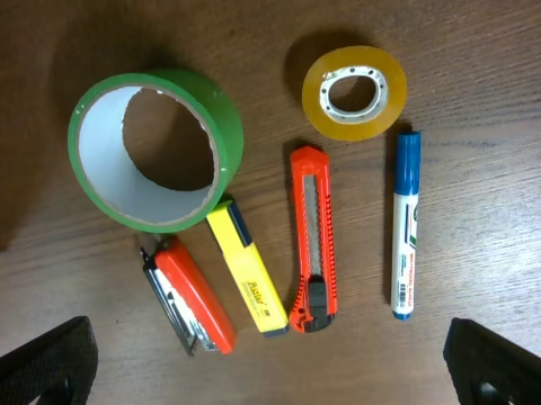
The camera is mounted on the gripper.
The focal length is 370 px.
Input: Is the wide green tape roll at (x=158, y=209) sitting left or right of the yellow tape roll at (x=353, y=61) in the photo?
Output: Left.
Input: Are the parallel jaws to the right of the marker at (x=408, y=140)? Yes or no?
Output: No.
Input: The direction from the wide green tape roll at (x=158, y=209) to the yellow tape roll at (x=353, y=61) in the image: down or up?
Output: Up.
